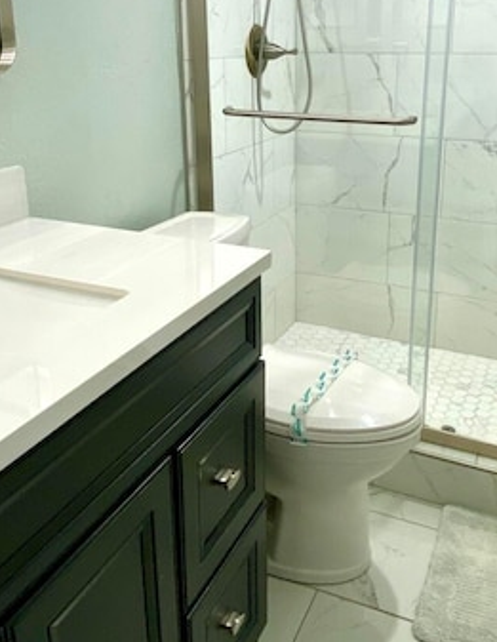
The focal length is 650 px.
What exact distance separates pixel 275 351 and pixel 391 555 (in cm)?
62

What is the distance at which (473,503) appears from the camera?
1.97m

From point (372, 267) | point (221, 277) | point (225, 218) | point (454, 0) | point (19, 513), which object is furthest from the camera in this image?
point (372, 267)

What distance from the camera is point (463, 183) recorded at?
92.9 inches

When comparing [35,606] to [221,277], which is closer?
[35,606]

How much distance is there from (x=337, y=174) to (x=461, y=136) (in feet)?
1.60

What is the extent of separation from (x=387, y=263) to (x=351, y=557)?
3.60 feet

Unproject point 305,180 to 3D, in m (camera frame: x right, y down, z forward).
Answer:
(0.23, -0.57, 2.48)

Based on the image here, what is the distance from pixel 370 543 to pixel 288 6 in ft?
5.68

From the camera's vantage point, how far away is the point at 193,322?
96cm

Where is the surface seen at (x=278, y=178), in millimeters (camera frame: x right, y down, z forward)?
(118, -551, 2350)

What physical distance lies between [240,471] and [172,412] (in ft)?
1.06

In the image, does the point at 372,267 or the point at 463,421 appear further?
the point at 372,267

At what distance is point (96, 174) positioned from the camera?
1.52m

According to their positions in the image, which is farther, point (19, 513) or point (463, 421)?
point (463, 421)

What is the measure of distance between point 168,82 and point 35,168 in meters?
0.53

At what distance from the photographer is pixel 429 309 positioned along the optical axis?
216 cm

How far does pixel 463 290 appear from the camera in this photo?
2.49 metres

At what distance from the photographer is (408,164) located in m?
2.30

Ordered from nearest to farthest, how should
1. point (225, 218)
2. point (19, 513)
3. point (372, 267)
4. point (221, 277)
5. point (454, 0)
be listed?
point (19, 513) < point (221, 277) < point (225, 218) < point (454, 0) < point (372, 267)

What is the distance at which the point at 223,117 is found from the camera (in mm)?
1928

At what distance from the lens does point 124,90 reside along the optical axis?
1.54 meters

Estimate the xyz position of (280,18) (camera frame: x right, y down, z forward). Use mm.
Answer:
(116, -1080, 2119)
